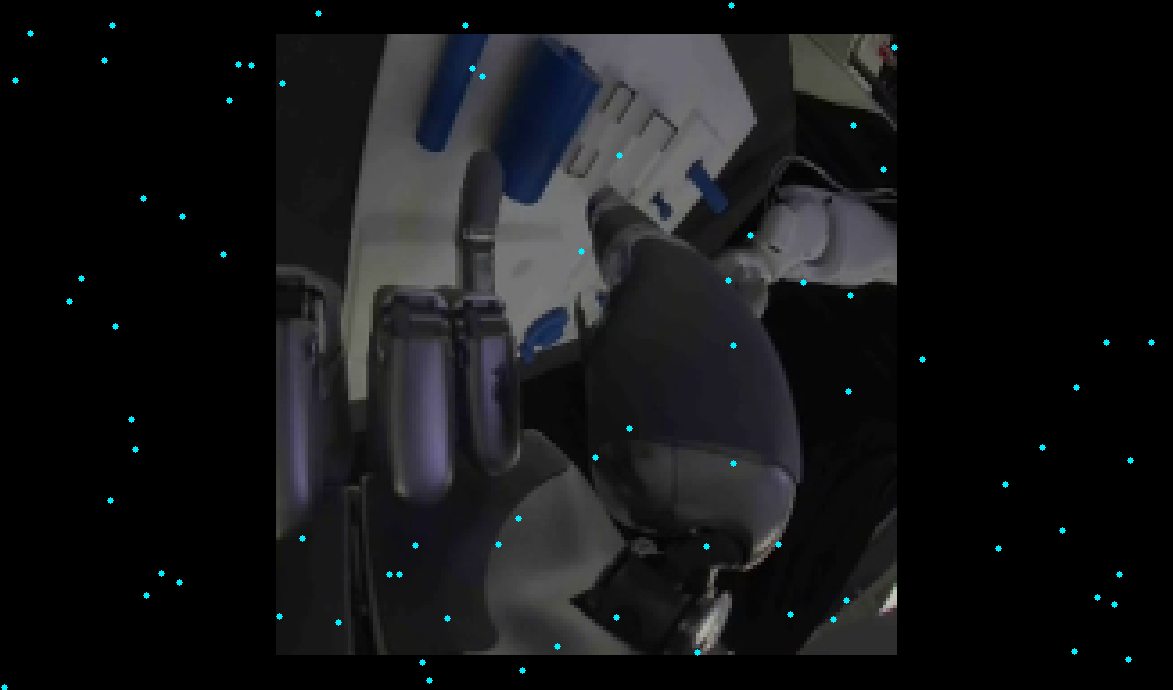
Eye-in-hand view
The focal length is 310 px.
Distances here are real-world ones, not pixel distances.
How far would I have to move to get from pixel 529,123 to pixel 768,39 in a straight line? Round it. 27 cm
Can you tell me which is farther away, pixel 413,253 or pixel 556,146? pixel 413,253
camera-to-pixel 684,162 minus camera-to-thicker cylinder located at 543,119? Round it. 15 cm
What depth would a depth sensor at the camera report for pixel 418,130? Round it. 10 cm
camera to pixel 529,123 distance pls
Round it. 11 cm
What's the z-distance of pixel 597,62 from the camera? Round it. 13 cm
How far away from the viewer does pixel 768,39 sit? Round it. 21 cm
